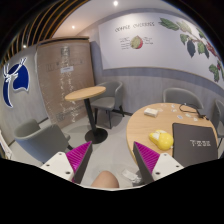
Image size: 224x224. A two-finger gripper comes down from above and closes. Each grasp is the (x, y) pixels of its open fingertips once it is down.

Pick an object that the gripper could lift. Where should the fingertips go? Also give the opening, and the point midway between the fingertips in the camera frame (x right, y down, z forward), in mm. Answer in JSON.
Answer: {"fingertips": [[143, 113], [158, 114]], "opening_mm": 86, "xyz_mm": [200, 11, 419]}

